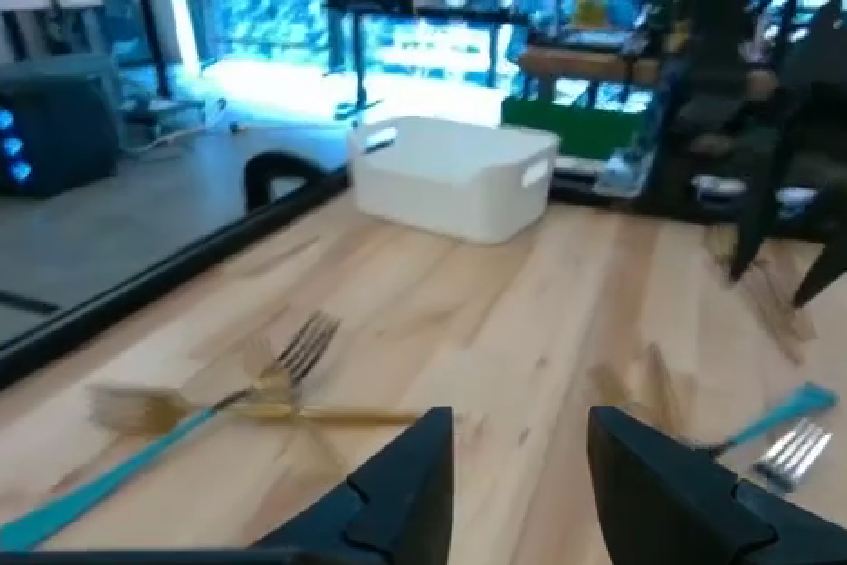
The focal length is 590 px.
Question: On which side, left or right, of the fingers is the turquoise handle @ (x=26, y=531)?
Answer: left

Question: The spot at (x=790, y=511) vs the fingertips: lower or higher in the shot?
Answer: lower

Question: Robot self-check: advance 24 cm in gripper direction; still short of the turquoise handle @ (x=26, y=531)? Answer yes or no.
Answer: no

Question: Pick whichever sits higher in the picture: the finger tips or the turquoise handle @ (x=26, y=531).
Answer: the finger tips

